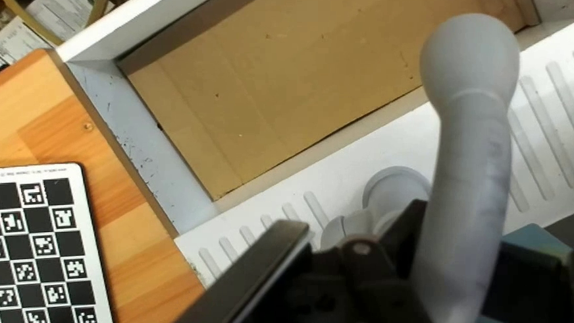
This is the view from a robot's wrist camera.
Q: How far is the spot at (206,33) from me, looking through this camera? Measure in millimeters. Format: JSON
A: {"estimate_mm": 436}
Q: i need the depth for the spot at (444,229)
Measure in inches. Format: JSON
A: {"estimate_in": 4.6}
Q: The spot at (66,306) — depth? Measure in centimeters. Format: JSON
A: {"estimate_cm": 40.5}
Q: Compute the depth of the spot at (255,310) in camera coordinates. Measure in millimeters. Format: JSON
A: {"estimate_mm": 98}
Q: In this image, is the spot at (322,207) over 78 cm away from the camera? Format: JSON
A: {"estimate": false}
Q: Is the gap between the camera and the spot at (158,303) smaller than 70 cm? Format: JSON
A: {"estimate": true}
